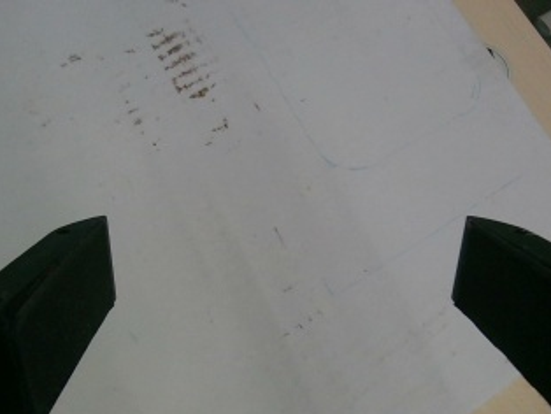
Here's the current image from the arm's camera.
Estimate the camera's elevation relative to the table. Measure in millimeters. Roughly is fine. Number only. 279
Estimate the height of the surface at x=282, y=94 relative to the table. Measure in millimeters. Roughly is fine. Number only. 0
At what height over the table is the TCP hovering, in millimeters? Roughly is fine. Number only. 170
